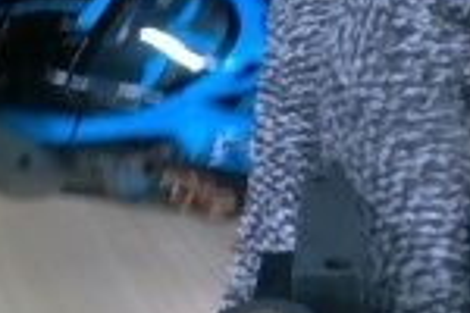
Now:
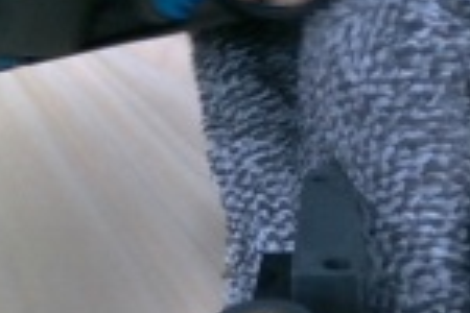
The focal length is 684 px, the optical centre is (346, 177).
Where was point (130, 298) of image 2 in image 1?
[114, 305]
